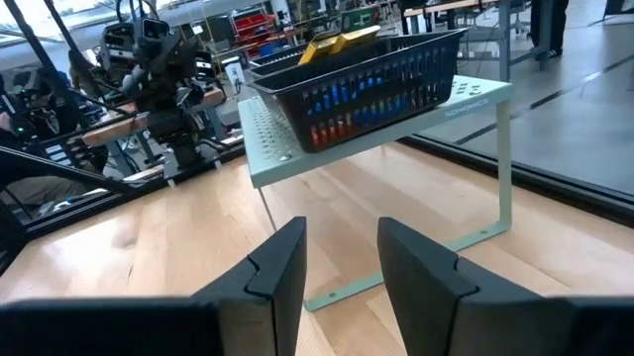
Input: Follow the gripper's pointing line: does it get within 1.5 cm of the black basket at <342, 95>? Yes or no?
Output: No.
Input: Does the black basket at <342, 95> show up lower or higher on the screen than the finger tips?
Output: Higher.
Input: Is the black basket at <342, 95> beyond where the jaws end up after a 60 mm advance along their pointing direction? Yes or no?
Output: Yes.
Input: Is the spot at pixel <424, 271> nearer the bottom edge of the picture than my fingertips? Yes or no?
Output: Yes.
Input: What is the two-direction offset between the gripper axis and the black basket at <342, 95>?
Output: Right by 0.7 cm, then up by 3.0 cm.
